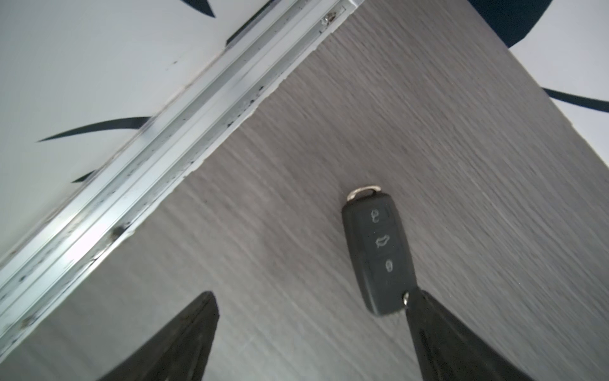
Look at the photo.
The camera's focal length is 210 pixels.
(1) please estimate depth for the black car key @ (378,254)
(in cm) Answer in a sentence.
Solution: The camera sees the black car key @ (378,254) at a depth of 12.3 cm.
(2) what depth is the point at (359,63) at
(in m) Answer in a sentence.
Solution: Looking through the camera, the point at (359,63) is about 0.156 m away.
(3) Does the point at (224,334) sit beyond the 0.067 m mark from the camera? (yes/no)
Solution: yes
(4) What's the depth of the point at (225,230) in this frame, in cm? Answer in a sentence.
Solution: Measured from the camera, the point at (225,230) is 13.6 cm away.
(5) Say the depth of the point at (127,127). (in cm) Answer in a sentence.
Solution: The range from the camera to the point at (127,127) is 17.6 cm.
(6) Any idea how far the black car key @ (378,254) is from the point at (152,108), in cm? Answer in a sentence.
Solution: From the black car key @ (378,254) to the point at (152,108) it is 20.9 cm.
